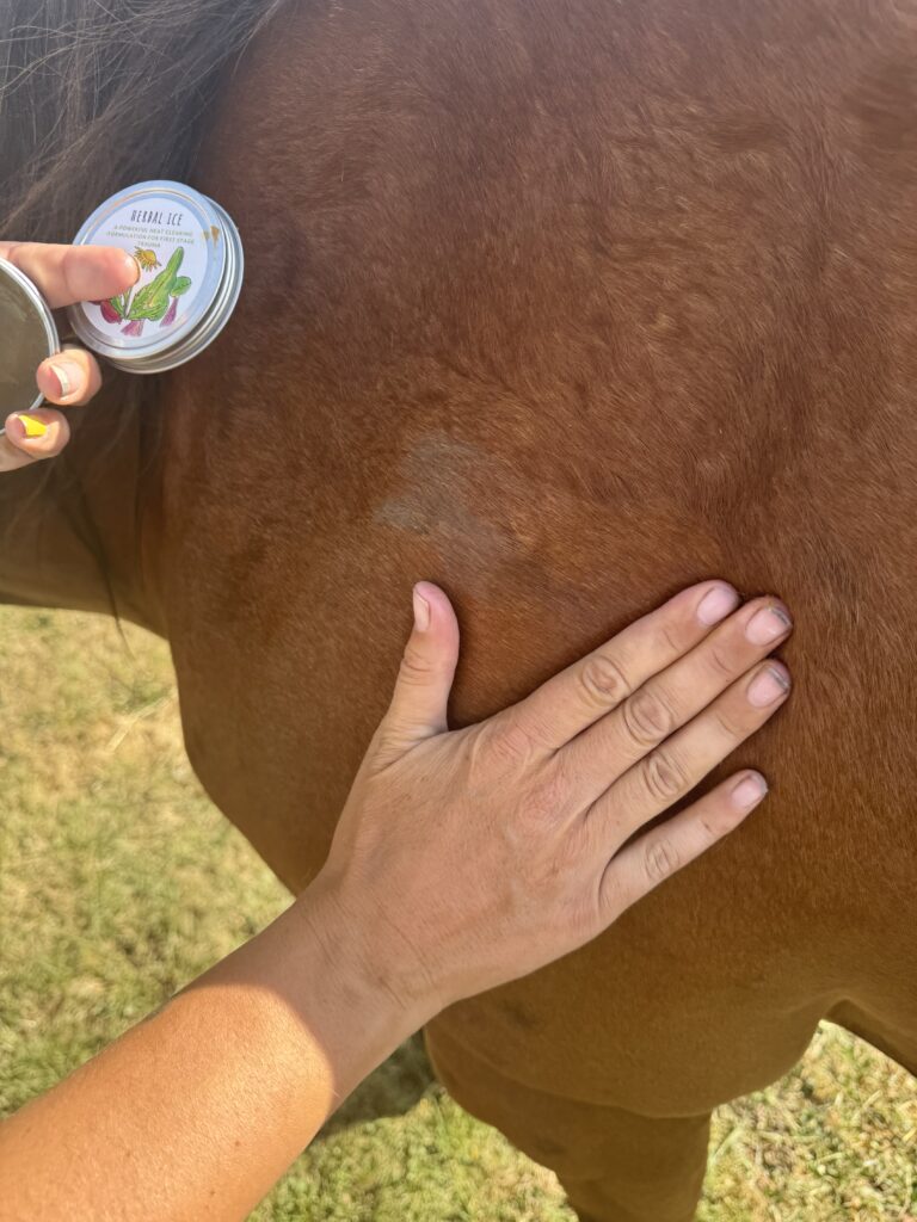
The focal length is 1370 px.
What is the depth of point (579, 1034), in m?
0.521
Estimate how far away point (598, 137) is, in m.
0.435
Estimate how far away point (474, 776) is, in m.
0.453
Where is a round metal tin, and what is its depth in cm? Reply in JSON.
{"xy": [167, 277], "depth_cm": 47.1}
